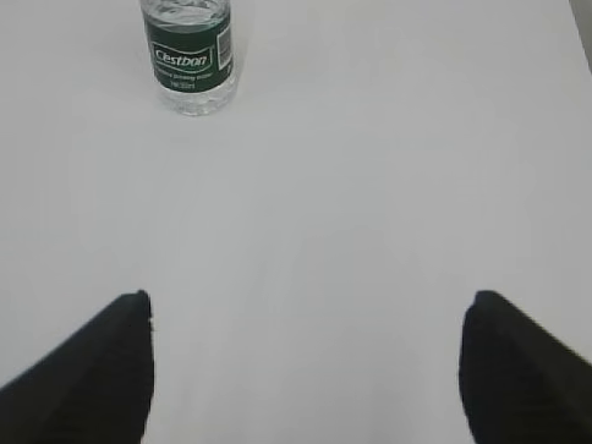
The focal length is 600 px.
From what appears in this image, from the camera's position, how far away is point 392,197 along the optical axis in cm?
42.1

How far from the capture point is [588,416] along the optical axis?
0.08 metres

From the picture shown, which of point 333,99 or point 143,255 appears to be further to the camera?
point 333,99

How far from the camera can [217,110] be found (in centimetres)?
45.9

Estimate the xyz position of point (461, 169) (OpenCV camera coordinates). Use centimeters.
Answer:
(12.2, -3.9, 43.7)

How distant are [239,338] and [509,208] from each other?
0.682 ft

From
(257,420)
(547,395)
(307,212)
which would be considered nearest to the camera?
(547,395)

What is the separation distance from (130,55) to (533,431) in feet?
1.52

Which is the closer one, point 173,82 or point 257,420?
point 257,420

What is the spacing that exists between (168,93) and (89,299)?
0.16m

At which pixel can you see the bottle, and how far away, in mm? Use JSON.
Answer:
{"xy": [187, 18], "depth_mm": 382}

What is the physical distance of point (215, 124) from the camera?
45.3cm

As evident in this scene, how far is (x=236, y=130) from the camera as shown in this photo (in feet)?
1.48

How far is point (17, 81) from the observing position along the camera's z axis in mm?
467

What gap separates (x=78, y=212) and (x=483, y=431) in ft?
1.13

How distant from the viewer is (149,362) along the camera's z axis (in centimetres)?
11.8

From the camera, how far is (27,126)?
1.451ft

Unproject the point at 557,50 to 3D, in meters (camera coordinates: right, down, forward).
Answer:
(0.228, -0.149, 0.514)
